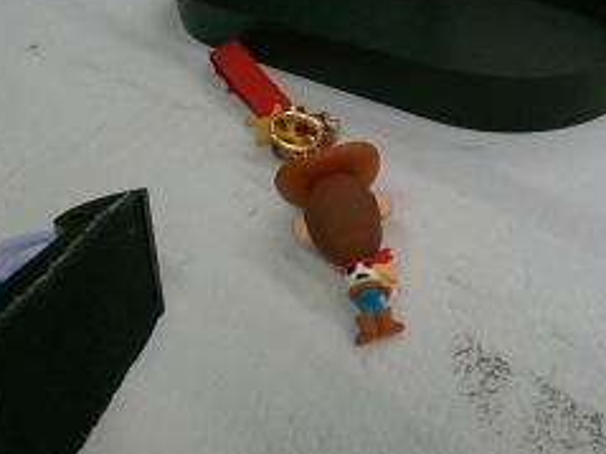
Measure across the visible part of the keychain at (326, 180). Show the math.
Real size ~ 3.8 cm
Edges: (287, 200), (378, 155)
Size in the image = sqrt((378 - 287)**2 + (200 - 155)**2) = 102 px
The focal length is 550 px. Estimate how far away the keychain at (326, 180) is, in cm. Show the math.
Depth = focal length * real size / size in the image = 550 * 3.8 / 102 = 20.5 cm
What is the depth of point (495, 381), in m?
0.167
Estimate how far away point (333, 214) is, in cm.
18.8
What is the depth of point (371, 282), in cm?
18.1
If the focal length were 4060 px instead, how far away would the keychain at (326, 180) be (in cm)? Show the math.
Depth = focal length * real size / size in the image = 4060 * 3.8 / 102 = 151.3 cm
